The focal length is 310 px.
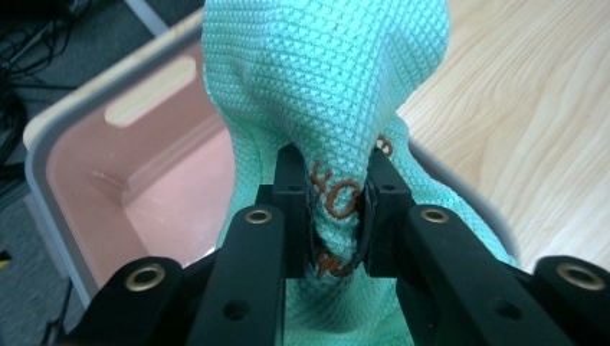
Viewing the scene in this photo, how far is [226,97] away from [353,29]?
5.6cm

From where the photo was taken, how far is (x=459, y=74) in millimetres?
312

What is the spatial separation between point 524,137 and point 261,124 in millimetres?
265

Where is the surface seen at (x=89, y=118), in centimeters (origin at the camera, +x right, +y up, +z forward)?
(-16.6, 4.2, 23.9)

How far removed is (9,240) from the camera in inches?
44.33

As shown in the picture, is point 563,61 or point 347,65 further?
point 563,61

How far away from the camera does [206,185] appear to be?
0.288m

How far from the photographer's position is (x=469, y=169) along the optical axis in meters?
0.270

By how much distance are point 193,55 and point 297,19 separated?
0.208 metres

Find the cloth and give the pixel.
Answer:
[324,94]

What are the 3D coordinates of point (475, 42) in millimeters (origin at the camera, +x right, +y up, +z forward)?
(180, 138, 327)

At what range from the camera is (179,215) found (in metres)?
0.278

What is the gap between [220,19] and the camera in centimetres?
10.5

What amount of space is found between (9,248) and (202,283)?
4.894 feet

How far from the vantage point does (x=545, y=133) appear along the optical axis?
0.903 ft

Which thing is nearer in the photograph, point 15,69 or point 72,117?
point 72,117

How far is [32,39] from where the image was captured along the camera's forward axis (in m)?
1.369

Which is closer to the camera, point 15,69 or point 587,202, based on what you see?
point 587,202

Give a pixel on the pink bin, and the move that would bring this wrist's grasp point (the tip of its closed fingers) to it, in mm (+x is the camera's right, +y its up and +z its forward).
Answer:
(108, 180), offset (-187, -5, 169)
